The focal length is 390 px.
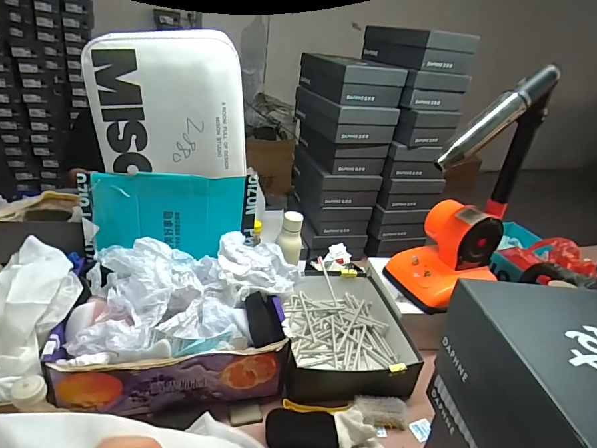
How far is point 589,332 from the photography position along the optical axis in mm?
492

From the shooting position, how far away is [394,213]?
114.6 cm

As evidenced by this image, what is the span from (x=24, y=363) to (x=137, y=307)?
184mm

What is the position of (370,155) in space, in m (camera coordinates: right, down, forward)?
(0.194, -0.187, 1.085)

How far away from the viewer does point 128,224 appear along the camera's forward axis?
31.63 inches

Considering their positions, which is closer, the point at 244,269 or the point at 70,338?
the point at 70,338

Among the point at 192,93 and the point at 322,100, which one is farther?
the point at 322,100

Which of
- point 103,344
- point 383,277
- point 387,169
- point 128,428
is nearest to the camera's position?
point 128,428

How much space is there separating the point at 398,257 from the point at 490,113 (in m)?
0.366

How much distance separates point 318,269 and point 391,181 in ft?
1.042

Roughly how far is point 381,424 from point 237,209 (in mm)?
503

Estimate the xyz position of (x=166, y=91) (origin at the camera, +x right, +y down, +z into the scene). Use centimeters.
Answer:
(-24.5, -24.5, 70.9)

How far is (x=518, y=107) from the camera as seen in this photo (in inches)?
29.62

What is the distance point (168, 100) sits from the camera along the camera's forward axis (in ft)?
2.351

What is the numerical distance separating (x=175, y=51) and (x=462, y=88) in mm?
742

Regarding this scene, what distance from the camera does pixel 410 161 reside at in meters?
1.089

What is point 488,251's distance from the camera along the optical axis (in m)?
0.912

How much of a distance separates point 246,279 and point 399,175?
1.803 ft

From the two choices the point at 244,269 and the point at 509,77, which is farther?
the point at 509,77

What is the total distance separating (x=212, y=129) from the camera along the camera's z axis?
755 mm

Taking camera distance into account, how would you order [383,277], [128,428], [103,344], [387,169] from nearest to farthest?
1. [128,428]
2. [103,344]
3. [383,277]
4. [387,169]

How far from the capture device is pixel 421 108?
3.397 ft

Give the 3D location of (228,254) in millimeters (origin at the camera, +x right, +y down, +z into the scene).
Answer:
(-144, 61, 784)
